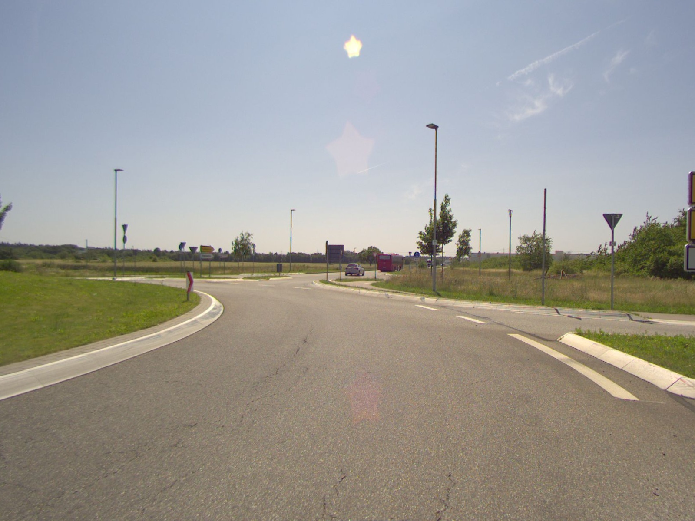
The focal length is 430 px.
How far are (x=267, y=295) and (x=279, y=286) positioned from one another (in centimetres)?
486

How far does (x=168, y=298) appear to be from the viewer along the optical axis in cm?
1141

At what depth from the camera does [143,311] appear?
8705mm

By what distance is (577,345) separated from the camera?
729 cm

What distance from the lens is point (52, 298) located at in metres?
9.34

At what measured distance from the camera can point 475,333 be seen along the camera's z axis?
845 cm

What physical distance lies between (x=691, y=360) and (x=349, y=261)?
148 feet

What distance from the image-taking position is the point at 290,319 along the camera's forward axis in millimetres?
9880

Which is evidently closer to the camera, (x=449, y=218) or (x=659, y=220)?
(x=449, y=218)

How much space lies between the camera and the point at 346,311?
11711 millimetres

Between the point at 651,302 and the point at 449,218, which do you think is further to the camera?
the point at 449,218

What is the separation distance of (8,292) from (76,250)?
40710 millimetres

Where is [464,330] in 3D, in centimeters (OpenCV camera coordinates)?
(247, 142, 891)

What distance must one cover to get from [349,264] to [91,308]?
4166cm

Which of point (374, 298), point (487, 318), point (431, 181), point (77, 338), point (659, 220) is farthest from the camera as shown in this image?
point (659, 220)

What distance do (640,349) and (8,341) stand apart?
348 inches

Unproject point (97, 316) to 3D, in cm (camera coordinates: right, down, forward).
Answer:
(-447, 97, 798)

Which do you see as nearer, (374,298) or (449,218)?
(374,298)

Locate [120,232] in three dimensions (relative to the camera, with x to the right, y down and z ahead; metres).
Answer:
(-16.64, -2.00, 32.69)

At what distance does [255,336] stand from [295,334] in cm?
74

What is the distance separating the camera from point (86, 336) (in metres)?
6.41

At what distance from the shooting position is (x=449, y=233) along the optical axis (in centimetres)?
2547

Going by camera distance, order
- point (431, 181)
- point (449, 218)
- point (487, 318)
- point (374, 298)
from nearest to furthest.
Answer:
point (487, 318) < point (374, 298) < point (431, 181) < point (449, 218)
